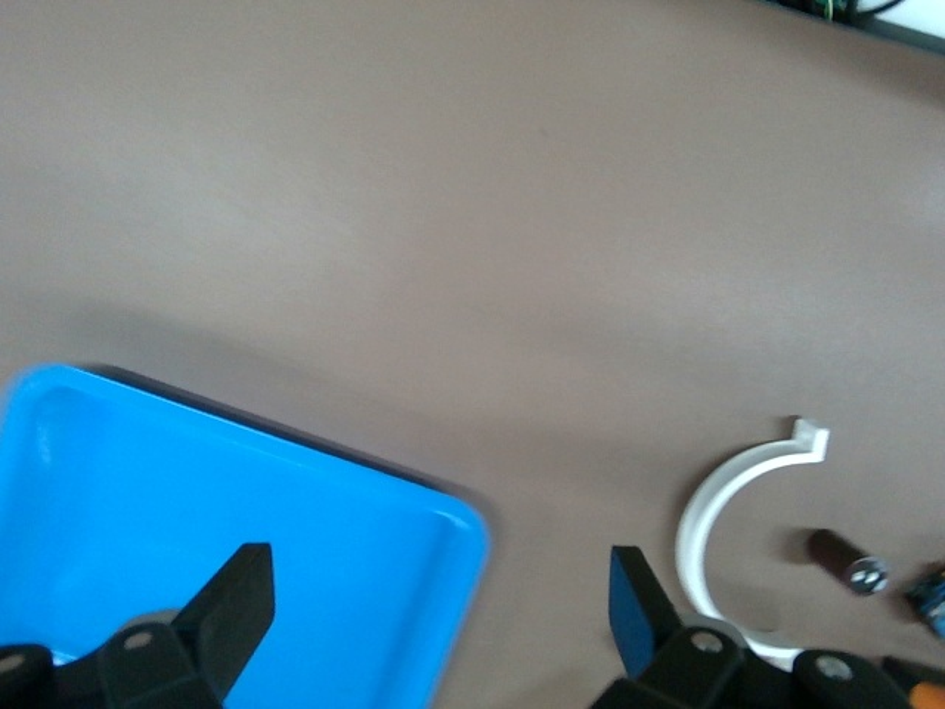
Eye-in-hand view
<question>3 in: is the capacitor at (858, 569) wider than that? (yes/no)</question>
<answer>No</answer>
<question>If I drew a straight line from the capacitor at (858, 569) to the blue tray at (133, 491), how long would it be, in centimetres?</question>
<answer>51.4 cm</answer>
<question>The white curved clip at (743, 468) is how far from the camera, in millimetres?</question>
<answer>405 mm</answer>
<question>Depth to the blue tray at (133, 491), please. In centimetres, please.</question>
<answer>40.8 cm</answer>
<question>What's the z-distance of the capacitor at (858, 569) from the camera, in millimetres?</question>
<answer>393 mm</answer>
